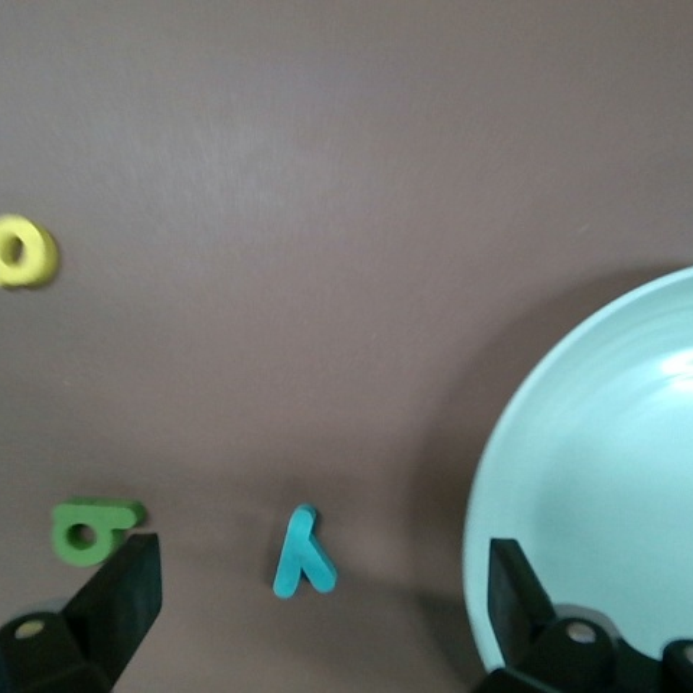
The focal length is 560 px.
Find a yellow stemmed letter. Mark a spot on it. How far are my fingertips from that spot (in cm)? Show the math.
Where the fingertips would meet: pixel (329, 552), depth ≈ 16.4 cm
Yellow stemmed letter: pixel (12, 250), depth ≈ 21.4 cm
Ahead = object depth - fingertip depth = 21.4 - 16.4 = 5.0 cm
Right of the fingertips ≈ -12.6 cm
Down from the fingertips ≈ -9.8 cm
Straight-line distance = √(ahead² + right² + down²) = √(5.0² + (-12.6)² + (-9.8)²) = 16.7 cm
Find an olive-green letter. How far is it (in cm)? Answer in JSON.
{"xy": [88, 530], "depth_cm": 21.8}
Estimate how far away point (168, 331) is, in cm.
21.4
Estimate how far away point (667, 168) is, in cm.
20.5
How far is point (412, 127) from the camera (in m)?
0.208
